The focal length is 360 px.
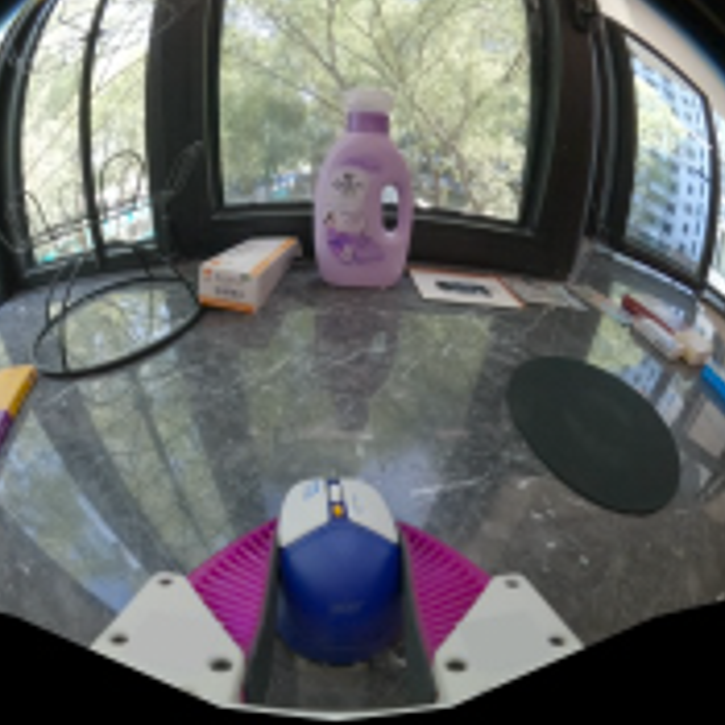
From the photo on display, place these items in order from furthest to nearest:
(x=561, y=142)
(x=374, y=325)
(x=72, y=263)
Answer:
(x=72, y=263), (x=561, y=142), (x=374, y=325)

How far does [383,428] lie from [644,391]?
348 millimetres

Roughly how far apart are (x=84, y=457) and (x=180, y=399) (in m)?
0.098

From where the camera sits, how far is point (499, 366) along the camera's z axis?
0.354m

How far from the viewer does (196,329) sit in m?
0.377

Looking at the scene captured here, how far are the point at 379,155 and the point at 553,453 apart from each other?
373 millimetres

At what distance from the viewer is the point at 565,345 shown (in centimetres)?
41.0

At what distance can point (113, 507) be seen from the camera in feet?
0.604

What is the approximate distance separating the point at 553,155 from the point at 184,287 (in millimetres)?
624

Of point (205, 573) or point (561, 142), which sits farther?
point (561, 142)

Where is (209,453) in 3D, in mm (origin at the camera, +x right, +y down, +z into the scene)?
(-108, 63, 235)

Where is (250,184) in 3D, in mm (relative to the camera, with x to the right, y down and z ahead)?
(-180, -303, 536)

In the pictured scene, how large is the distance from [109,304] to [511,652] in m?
0.568

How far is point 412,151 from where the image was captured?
52.9cm

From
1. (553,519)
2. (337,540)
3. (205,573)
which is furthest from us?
(553,519)

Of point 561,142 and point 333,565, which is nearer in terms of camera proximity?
point 333,565

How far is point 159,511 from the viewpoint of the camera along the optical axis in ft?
0.620

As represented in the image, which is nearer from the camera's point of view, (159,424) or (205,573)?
(205,573)

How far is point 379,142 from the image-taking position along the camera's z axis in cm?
38.4

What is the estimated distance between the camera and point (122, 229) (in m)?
0.513

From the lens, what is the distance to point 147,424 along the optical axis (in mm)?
250

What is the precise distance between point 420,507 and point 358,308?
0.274 meters

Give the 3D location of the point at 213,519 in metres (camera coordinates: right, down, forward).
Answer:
(-0.090, 0.094, 0.191)
